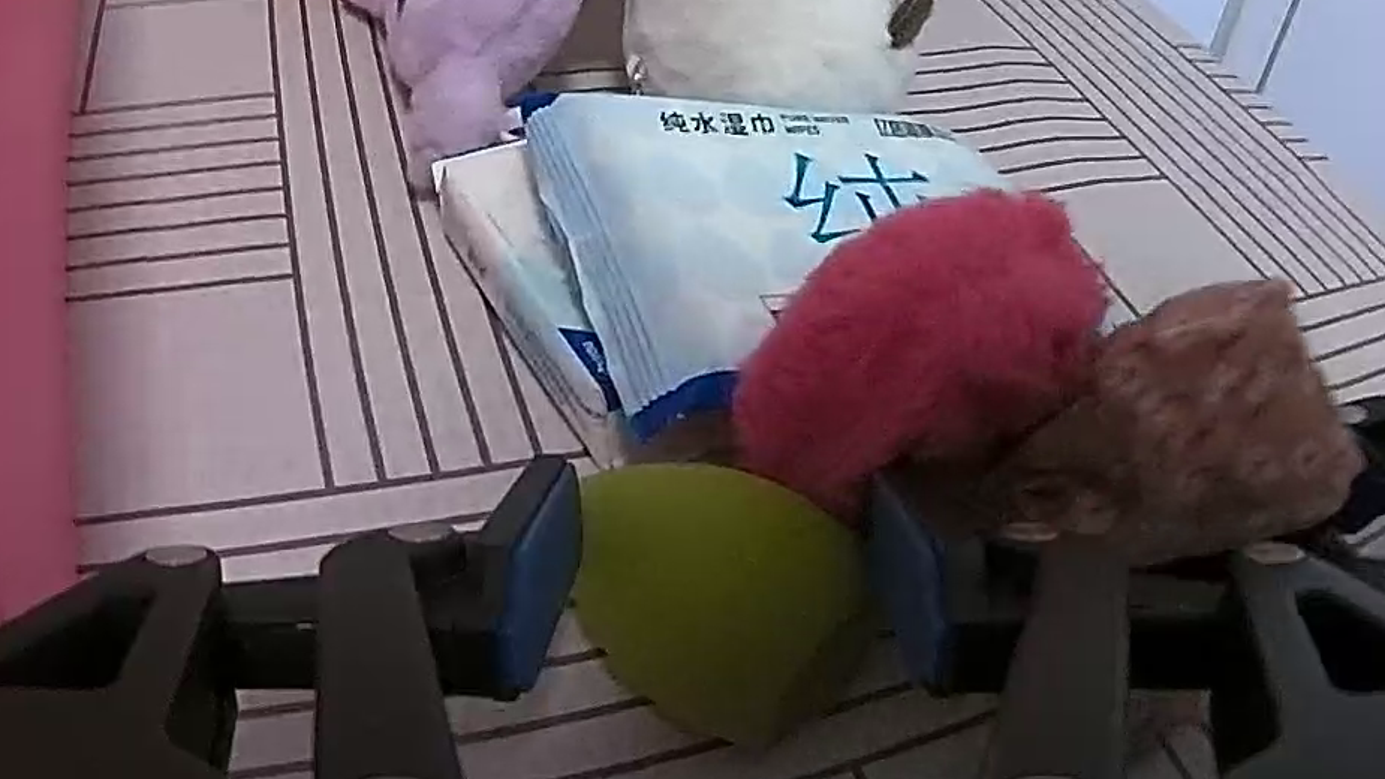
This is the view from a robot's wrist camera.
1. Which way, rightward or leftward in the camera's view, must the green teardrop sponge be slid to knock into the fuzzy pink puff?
Rightward.
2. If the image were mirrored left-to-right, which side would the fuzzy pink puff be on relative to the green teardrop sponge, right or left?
Left.
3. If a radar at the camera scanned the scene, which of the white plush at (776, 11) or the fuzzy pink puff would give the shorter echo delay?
The fuzzy pink puff.
